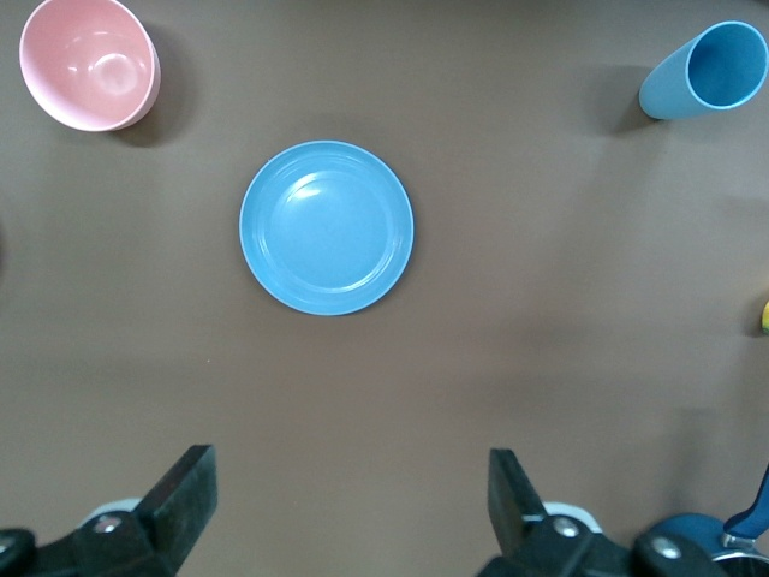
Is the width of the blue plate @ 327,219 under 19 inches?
yes

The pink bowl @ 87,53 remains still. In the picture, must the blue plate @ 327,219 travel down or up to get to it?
up

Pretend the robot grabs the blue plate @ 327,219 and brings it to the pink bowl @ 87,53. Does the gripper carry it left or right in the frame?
left

